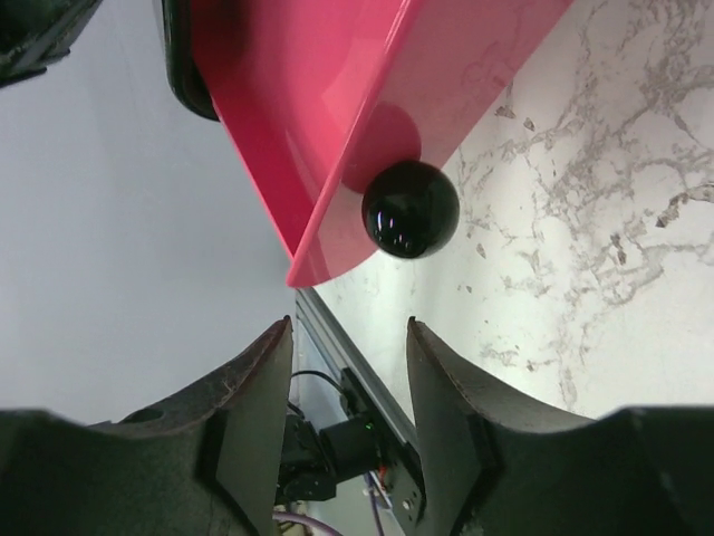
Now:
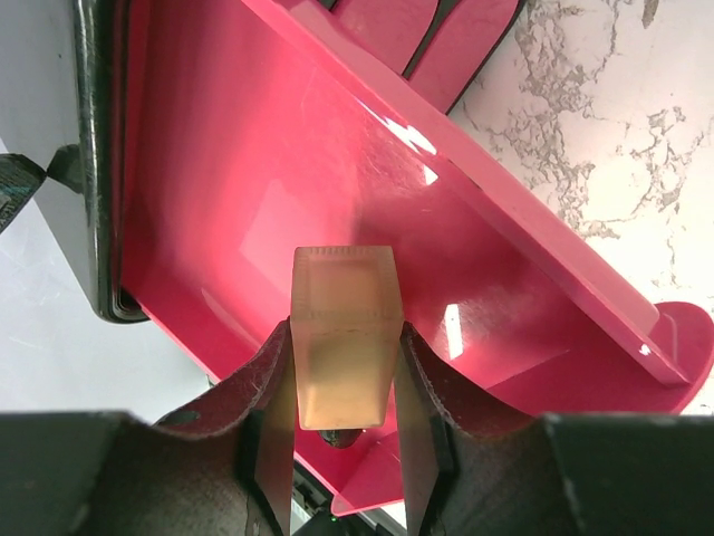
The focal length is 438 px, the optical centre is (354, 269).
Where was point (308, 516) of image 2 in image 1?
[346, 418]
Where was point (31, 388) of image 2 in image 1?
[152, 238]
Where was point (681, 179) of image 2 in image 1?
out of view
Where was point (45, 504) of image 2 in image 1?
on the gripper
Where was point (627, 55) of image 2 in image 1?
out of view
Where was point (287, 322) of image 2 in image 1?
on the gripper
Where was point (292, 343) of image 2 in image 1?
on the gripper
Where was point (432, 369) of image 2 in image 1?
on the gripper
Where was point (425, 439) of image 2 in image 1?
on the gripper
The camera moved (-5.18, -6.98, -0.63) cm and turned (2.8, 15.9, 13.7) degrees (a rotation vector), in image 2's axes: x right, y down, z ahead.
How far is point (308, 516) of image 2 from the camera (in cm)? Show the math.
Match in image 1: (346, 418)
Lens distortion: small
With the camera's turn undone = (346, 418) rotated by (-2.8, -15.9, -13.7) degrees = (262, 460)
Disparity in y = 460 − 516 = -56 px
Pixels from centre = 460 − 269 = 191 px
Depth = (focal length × move down − pixels from centre × move ahead) / disparity = (438 × (-6.98) − 191 × (-0.63)) / (-56) = (-3057.24 − (-120.33)) / (-56) = -2936.91 / (-56) = 52.4 cm
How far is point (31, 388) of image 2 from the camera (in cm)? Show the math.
Match in image 1: (152, 238)
Lens distortion: small
With the camera's turn undone = (152, 238) rotated by (-2.8, -15.9, -13.7) degrees = (-20, 330)
Disparity in y = 330 − 388 = -58 px
Pixels from centre = 330 − 269 = 61 px
Depth = (focal length × move down − pixels from centre × move ahead) / disparity = (438 × (-6.98) − 61 × (-0.63)) / (-58) = (-3057.24 − (-38.43)) / (-58) = -3018.81 / (-58) = 52.0 cm
